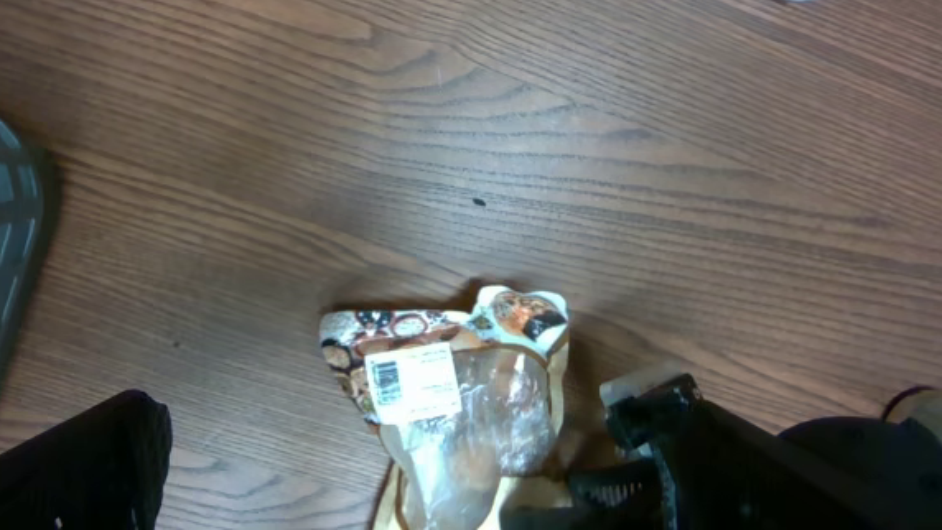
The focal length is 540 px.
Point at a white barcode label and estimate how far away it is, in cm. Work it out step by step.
Position in the image: (410, 374)
Edges: (371, 392), (455, 375)
Span in pixels = √((455 - 371)² + (392 - 375)²) = 86 px
Actual span ≈ 4.9 cm
Distance = focal length · actual span / span in pixels = 540 · 4.9 / 86 = 30.8 cm
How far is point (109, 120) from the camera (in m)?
0.307
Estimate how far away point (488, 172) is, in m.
0.334
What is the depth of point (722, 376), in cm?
36.9
